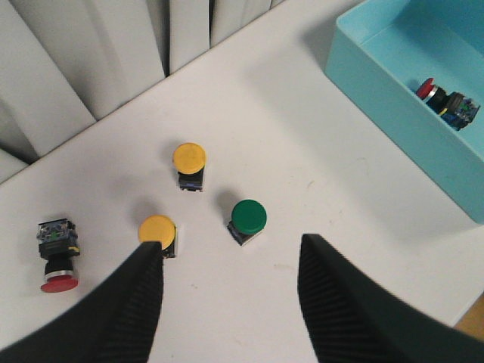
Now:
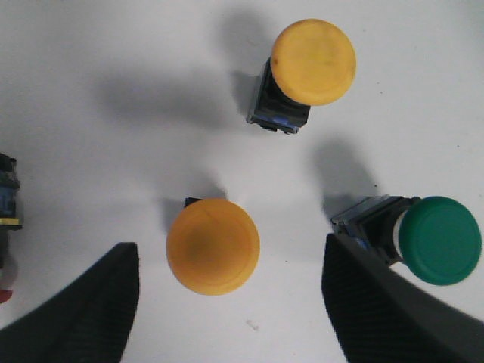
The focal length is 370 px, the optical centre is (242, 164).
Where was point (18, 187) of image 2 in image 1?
[77, 236]
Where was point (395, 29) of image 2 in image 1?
[247, 134]
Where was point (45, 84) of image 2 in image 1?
[87, 189]
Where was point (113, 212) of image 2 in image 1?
[121, 242]
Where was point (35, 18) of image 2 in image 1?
[81, 161]
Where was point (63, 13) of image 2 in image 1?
[92, 157]
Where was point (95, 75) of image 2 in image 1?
[109, 181]
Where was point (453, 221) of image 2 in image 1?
[251, 207]
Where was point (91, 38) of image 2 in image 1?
[106, 165]
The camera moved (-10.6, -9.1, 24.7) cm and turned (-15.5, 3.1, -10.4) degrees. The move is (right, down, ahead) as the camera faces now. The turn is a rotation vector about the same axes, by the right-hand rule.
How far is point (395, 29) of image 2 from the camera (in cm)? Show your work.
In image 1: (247, 134)
Lens distortion: small
Corrected for the turn = (247, 134) rotated by (15.5, -3.1, 10.4) degrees = (242, 29)
Shift in x = 242 - 395 = -153 px
Pixels from centre = 242 - 242 = 0 px
Depth = (focal length * move right - pixels from centre * move ahead) / shift = (370 * (-10.6) - 0 * 24.7) / (-153) = (-3922 - 0) / (-153) = -3922 / (-153) = 25.6 cm
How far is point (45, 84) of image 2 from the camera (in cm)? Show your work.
In image 1: (87, 189)
Lens distortion: small
Corrected for the turn = (87, 189) rotated by (15.5, -3.1, 10.4) degrees = (65, 55)
Shift in y = 55 - 84 = -29 px
Pixels from centre = 55 - 164 = -109 px
Depth = (focal length * move down - pixels from centre * move ahead) / shift = (370 * (-9.1) - (-109) * 24.7) / (-29) = (-3367 - (-2692.3)) / (-29) = -674.7 / (-29) = 23.3 cm
